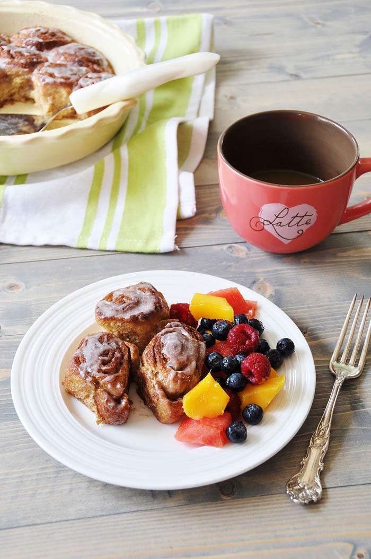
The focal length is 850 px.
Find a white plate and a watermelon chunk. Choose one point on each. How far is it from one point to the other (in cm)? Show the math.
White plate: at (142, 431), depth ~ 61.7 cm
Watermelon chunk: at (204, 430), depth ~ 59.7 cm
Difference in the image plane ~ 4.5 cm
Depth difference = 61.7 - 59.7 = 2.0 cm
Straight-line distance = sqrt(difference in the image plane**2 + depth difference**2) = sqrt(4.5**2 + 2.0**2) = 4.9 cm
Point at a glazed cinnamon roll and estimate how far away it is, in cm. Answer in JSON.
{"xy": [170, 369], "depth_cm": 61.9}
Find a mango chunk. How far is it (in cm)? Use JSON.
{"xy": [205, 400], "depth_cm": 60.2}
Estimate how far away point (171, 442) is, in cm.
60.9
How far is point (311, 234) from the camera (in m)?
0.755
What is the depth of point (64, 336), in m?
0.678
